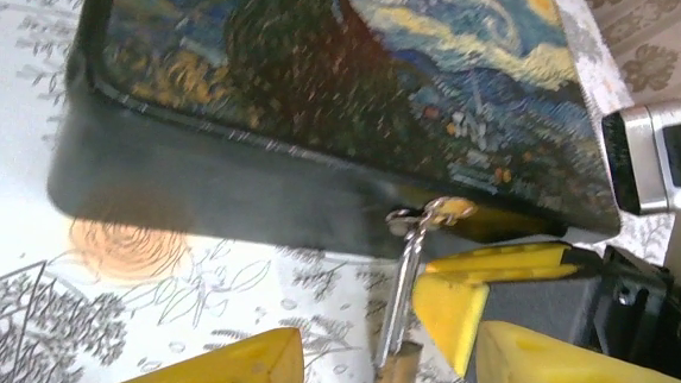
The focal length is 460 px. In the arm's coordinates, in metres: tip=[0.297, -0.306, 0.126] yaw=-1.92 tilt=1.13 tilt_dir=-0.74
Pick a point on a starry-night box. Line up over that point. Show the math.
Starry-night box: at (354, 46)
Going straight down, the gripper lands at: (330, 363)
Offset right in the image: about 0.000 m
Offset up in the image: about 0.101 m
Image right, in the arm's axes = (cos(yaw), sin(yaw)) = (cos(-1.92), sin(-1.92)) = (-0.342, -0.940)
Image up, in the arm's axes = (-sin(yaw), cos(yaw)) = (0.940, -0.342)
Move = offset right * image right + offset up * image up = 0.000 * (-0.342, -0.940) + 0.101 * (0.940, -0.342) = (0.095, -0.035) m
New position = tip + move = (0.297, -0.306) + (0.095, -0.035) = (0.392, -0.341) m
Distance to move = sqrt(0.095^2 + (-0.035)^2) = 0.101 m
Lined up already (within 0.02 m)? 0.101 >= 0.02, so no
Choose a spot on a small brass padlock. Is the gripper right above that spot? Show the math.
Small brass padlock: at (393, 380)
Going straight down, the gripper lands at: (330, 363)
Offset right in the image: about 0.068 m
Offset up in the image: about 0.008 m, ignoring height (the point only appears below the landing spot because of the viewpoint)
Image right, in the arm's axes = (cos(yaw), sin(yaw)) = (cos(-1.92), sin(-1.92)) = (-0.342, -0.940)
Image up, in the arm's axes = (-sin(yaw), cos(yaw)) = (0.940, -0.342)
Move = offset right * image right + offset up * image up = 0.068 * (-0.342, -0.940) + 0.008 * (0.940, -0.342) = (-0.016, -0.067) m
New position = tip + move = (0.297, -0.306) + (-0.016, -0.067) = (0.281, -0.373) m
Distance to move = sqrt((-0.016)^2 + (-0.067)^2) = 0.069 m
Lined up (within 0.02 m)? 0.069 >= 0.02, so no
